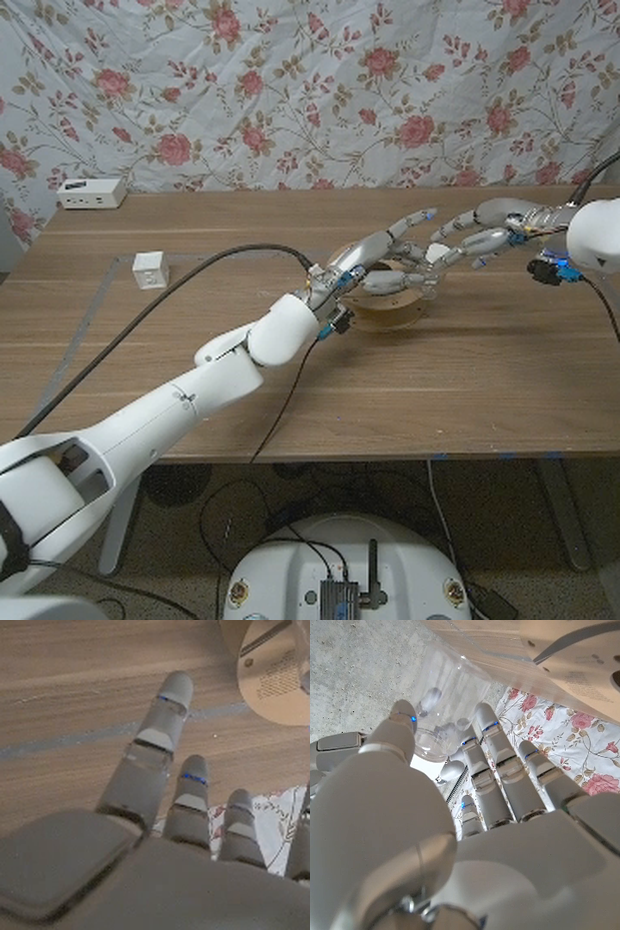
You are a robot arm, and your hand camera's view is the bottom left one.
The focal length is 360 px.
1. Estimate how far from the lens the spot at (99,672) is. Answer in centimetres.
36.2 centimetres
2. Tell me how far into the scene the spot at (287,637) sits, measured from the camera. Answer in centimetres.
25.4 centimetres
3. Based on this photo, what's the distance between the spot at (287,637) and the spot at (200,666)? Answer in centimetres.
12.1 centimetres
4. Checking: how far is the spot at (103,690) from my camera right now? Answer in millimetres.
382 millimetres
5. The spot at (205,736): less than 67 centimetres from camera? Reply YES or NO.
YES
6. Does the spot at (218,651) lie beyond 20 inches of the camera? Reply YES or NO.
NO
